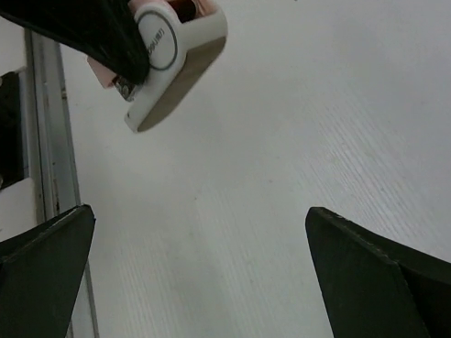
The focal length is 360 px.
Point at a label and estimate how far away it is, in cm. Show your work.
Position in the image: (159, 36)
Opposite edges: (150, 11), (168, 68)
Size in pixels = √((168 − 150)² + (68 − 11)²) = 60 px
Physical size ≈ 2.1 cm
Depth = focal length × physical size ÷ size in pixels = 360 × 2.1 ÷ 60 = 12.6 cm
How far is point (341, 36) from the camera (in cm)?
38.8
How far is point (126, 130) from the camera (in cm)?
41.5
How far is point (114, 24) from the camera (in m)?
0.131
